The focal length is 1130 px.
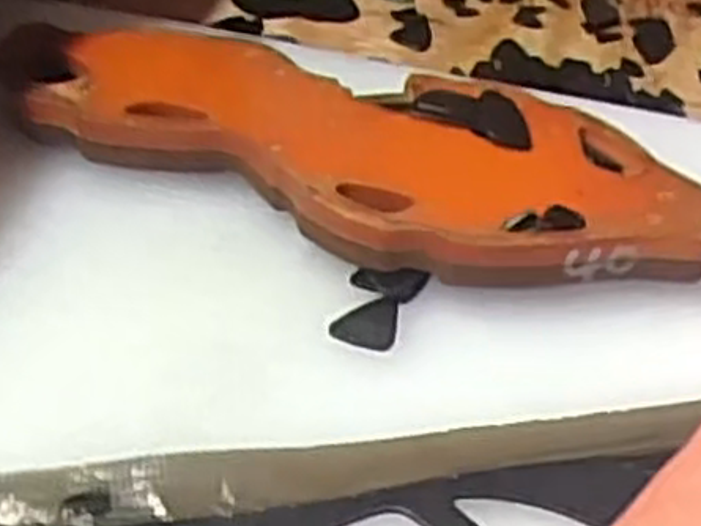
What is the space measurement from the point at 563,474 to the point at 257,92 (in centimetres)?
21.3

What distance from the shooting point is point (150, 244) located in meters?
0.454

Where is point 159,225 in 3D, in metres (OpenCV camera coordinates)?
(-0.076, -0.015, 0.460)

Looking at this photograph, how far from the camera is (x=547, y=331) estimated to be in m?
0.417

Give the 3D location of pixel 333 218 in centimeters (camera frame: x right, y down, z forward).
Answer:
(-0.6, -1.7, 42.2)

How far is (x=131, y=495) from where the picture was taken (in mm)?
352

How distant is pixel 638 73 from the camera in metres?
0.603

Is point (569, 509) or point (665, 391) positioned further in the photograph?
point (665, 391)

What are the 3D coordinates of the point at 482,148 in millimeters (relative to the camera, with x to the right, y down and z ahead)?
(53, -46, 452)

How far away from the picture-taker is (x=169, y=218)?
46.2 cm

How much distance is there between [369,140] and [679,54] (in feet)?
0.809

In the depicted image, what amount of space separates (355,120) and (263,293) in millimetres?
87

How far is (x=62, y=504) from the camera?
349 mm

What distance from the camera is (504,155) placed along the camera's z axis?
17.75 inches

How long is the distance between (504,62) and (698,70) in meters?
0.107

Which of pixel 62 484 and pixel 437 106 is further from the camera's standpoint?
pixel 437 106

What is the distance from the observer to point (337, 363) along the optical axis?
40.7 centimetres

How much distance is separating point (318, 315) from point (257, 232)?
2.08 inches

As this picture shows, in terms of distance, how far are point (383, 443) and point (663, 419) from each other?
9.8 centimetres

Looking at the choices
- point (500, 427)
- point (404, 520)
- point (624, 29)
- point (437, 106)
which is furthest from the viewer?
point (624, 29)

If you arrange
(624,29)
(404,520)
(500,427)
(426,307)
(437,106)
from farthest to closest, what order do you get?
(624,29), (437,106), (426,307), (500,427), (404,520)

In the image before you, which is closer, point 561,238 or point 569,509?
point 569,509

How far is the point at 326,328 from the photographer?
0.413 m
